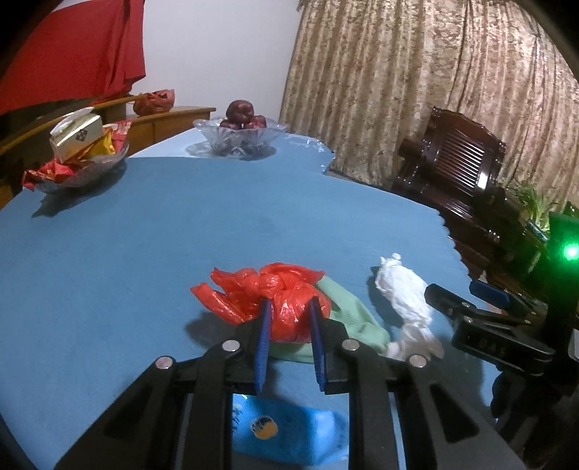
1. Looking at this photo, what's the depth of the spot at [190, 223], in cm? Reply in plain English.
28.2 centimeters.
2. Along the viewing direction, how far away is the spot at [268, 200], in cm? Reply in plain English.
It's roughly 36.0 centimeters from the lens.
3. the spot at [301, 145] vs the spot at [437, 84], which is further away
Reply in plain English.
It would be the spot at [437, 84].
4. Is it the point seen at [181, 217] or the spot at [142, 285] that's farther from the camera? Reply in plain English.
The point seen at [181, 217], it's more distant.
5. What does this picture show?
A robot gripper reaches over a large blue-topped table with crumpled red, white and green items on it, bowls at the far side, and a chair and patterned curtains behind.
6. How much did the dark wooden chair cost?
Can't tell from the photo.
